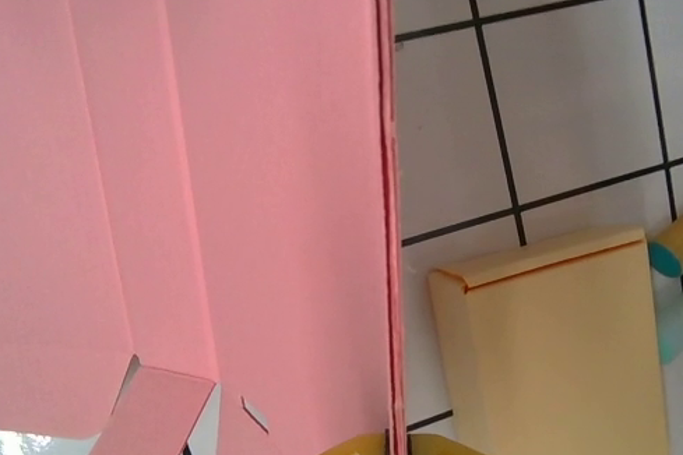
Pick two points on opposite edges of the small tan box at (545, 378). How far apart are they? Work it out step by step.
Real span ≈ 11.0 cm
Edges: (450, 391), (659, 364)
Span in the image = sqrt((659 - 450)^2 + (391 - 364)^2) = 211 px
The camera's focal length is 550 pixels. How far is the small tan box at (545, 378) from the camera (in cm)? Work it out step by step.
Distance = focal length * real span / span in the image = 550 * 11.0 / 211 = 28.7 cm
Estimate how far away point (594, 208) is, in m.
0.314
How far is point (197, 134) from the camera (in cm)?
17.0
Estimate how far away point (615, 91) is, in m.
0.307
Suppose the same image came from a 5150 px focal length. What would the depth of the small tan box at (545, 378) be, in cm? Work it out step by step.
Distance = focal length * real span / span in the image = 5150 * 11.0 / 211 = 268.5 cm
